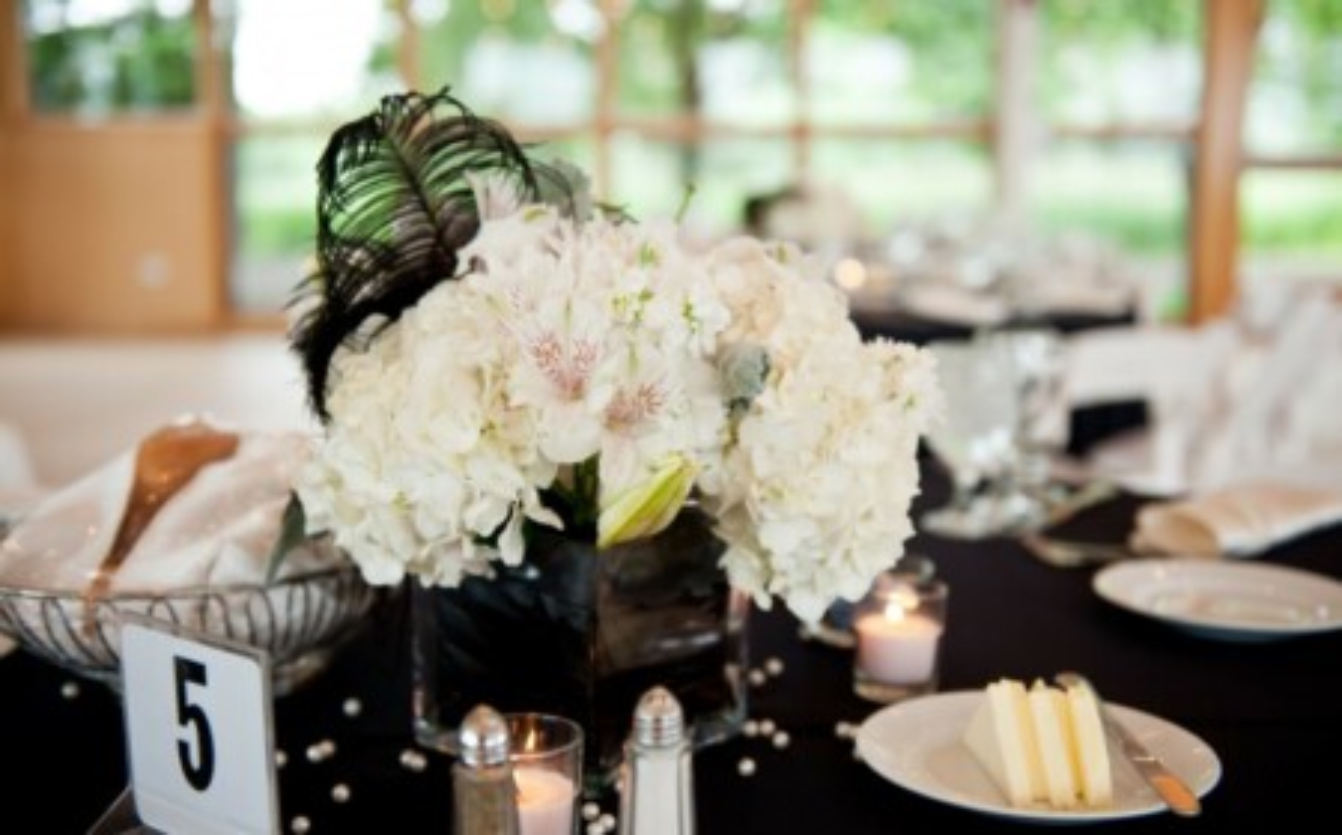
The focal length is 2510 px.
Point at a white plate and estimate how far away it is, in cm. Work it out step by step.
Position in the image: (967, 782)
Edge pixels: (857, 747), (1218, 776)
Apparent size = √((1218 − 857)² + (776 − 747)²) = 362 px
Real size ≈ 19.1 cm
Distance from the camera = focal length × real size ÷ apparent size = 2510 × 19.1 ÷ 362 = 132.4 cm
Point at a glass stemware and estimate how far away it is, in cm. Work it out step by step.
Position in the image: (970, 436)
Edge pixels: (967, 538), (976, 341)
Apparent size = √((976 − 967)² + (538 − 341)²) = 197 px
Real size ≈ 15.0 cm
Distance from the camera = focal length × real size ÷ apparent size = 2510 × 15.0 ÷ 197 = 191.1 cm
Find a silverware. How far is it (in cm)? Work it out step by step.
Position in the image: (1140, 755)
Edge pixels: (1066, 672), (1194, 812)
Apparent size = √((1194 − 1066)² + (812 − 672)²) = 190 px
Real size ≈ 9.5 cm
Distance from the camera = focal length × real size ÷ apparent size = 2510 × 9.5 ÷ 190 = 125.5 cm
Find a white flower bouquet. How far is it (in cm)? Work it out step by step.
Position in the image: (586, 374)
Edge pixels: (305, 284), (914, 487)
Apparent size = √((914 − 305)² + (487 − 284)²) = 642 px
Real size ≈ 31.7 cm
Distance from the camera = focal length × real size ÷ apparent size = 2510 × 31.7 ÷ 642 = 123.9 cm
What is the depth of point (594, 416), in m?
1.211
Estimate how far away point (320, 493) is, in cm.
124.7
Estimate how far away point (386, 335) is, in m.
1.286
